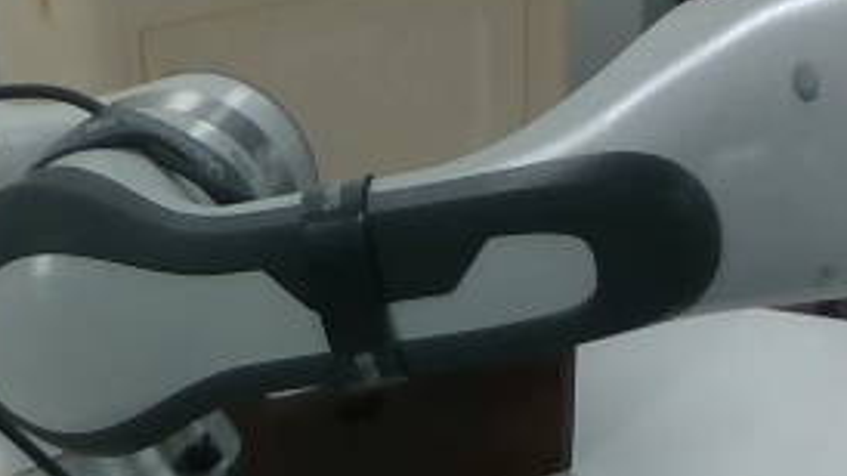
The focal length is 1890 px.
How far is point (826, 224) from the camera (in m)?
0.586
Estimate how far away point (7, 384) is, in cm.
63.9
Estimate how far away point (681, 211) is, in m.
0.575
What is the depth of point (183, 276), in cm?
61.0
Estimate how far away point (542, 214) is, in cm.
57.9
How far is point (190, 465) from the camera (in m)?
0.762
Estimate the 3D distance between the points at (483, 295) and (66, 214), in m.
0.138
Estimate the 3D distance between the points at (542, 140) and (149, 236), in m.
0.128
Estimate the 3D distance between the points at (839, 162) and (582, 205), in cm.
8.0
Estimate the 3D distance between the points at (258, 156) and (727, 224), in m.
0.183
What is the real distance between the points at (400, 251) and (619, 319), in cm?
7.3
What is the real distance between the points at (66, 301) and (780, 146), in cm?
22.9
